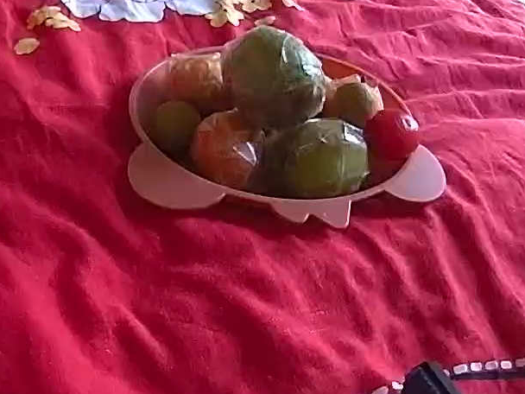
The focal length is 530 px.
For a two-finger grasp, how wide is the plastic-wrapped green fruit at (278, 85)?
A grasp on the plastic-wrapped green fruit at (278, 85) requires a jaw opening of about 0.043 m.
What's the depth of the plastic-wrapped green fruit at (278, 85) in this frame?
From the lens, the plastic-wrapped green fruit at (278, 85) is about 0.227 m away.
